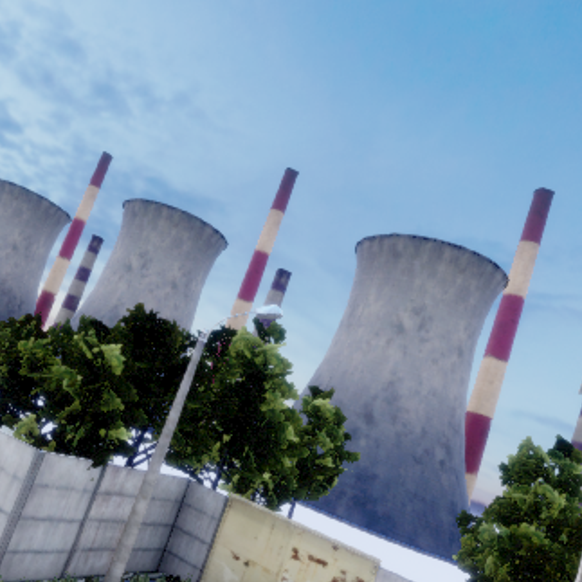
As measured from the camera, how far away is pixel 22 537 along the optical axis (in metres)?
14.6

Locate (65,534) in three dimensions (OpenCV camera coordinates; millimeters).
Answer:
(-6867, 7432, 16181)

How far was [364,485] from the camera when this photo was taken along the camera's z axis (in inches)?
3127

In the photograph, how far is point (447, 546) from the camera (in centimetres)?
7972

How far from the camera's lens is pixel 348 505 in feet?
254

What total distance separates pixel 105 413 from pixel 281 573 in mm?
8349

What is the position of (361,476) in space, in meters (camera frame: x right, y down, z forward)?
(8.79, 25.61, 80.18)

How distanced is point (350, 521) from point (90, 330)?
65103 mm

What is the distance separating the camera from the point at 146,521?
20.0 meters

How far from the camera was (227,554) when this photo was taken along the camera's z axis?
67.8ft

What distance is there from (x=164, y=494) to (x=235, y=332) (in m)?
7.13

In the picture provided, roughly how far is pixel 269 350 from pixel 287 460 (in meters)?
7.17

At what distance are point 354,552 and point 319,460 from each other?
51.2 ft

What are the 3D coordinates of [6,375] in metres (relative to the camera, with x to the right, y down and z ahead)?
(-11.15, 3.35, 20.72)

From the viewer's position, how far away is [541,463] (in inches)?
1281

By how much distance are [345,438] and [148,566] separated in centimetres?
1814

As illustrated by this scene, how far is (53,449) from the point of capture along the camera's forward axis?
17.5 m

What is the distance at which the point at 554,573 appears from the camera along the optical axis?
2016 cm
